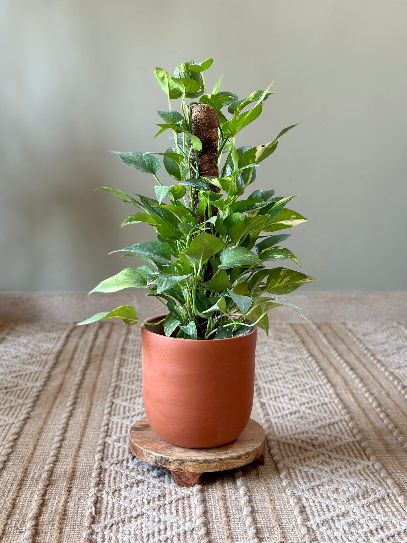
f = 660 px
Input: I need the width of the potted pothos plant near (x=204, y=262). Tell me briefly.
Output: My estimate is 35.7 cm.
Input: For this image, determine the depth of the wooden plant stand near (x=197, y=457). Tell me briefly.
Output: The camera is 116.1 cm from the wooden plant stand near (x=197, y=457).
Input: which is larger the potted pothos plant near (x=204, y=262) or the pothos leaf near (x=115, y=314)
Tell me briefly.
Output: The potted pothos plant is bigger in reality.
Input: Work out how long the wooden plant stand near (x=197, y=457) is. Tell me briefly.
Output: 23.8 cm end to end.
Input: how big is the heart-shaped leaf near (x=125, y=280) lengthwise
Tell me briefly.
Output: Around 12.0 cm, longest side.
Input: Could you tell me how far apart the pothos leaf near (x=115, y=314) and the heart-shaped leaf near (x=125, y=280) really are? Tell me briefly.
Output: Close to 7.3 cm.
